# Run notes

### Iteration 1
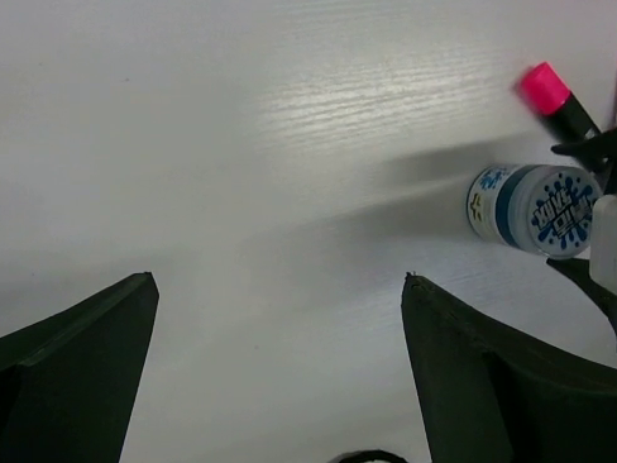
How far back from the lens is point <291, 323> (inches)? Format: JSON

{"value_in": 14.6}

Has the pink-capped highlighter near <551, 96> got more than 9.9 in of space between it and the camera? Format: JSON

{"value": true}

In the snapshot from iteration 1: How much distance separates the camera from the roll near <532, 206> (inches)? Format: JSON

{"value_in": 13.0}

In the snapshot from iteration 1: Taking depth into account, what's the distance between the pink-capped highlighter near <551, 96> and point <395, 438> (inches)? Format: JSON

{"value_in": 11.8}


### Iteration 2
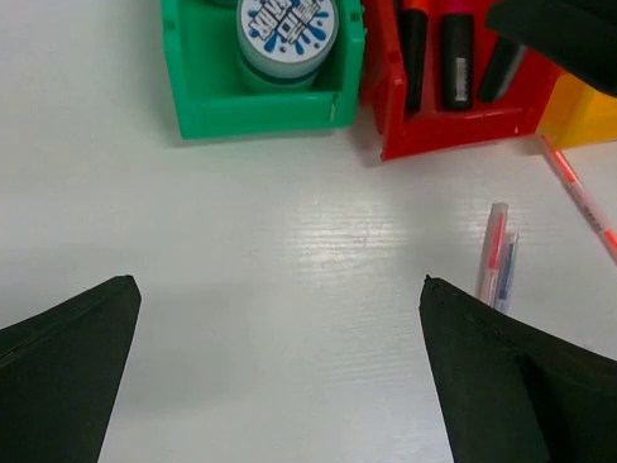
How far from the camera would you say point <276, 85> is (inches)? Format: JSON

{"value_in": 13.0}

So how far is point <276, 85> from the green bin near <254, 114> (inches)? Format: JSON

{"value_in": 0.9}

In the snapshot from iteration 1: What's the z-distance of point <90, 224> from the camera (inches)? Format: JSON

{"value_in": 12.8}

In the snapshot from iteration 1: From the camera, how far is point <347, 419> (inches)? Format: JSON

{"value_in": 15.6}

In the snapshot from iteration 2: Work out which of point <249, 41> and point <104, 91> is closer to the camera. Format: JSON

{"value": "point <249, 41>"}

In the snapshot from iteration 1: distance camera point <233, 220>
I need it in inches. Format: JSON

{"value_in": 13.8}

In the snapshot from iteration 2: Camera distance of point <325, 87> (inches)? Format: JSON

{"value_in": 13.7}

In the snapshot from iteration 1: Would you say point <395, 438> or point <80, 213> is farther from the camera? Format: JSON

{"value": "point <395, 438>"}

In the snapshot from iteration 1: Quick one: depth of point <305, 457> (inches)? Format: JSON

{"value_in": 15.4}

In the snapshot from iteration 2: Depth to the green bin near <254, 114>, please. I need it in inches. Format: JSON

{"value_in": 13.0}

